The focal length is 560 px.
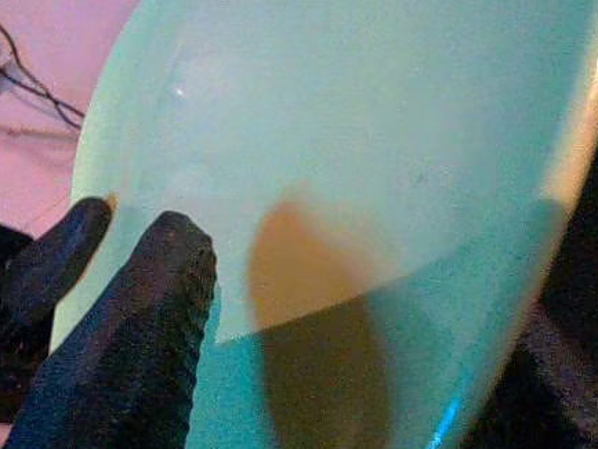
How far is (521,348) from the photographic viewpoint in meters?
0.068

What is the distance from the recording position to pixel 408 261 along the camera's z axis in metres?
0.084

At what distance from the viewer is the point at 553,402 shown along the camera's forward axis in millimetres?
65

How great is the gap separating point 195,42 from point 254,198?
8.3 centimetres

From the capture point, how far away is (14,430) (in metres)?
0.063

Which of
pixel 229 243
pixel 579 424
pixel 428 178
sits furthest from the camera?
pixel 229 243

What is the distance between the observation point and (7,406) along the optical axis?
8.63 inches

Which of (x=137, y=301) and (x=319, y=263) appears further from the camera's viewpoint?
(x=319, y=263)

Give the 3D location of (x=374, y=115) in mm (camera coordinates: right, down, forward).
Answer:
(14, -21, 105)

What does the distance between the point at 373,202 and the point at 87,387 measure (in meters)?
0.056

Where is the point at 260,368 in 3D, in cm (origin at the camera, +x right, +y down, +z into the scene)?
(-0.8, 2.7, 10.6)

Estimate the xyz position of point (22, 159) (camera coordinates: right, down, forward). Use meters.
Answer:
(-0.392, -0.093, 0.755)

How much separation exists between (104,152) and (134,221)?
0.153 feet

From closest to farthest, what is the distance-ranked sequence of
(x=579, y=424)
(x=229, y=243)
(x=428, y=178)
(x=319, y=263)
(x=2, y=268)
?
(x=579, y=424)
(x=428, y=178)
(x=319, y=263)
(x=229, y=243)
(x=2, y=268)

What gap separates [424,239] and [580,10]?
0.116ft

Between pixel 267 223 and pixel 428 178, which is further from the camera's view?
pixel 267 223

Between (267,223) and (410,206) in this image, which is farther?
(267,223)

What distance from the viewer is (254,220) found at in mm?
128

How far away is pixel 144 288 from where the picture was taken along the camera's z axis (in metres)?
0.076

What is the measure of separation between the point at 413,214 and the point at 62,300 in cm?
16.6

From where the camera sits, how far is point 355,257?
9.8 centimetres

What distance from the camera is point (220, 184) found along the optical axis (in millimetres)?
149
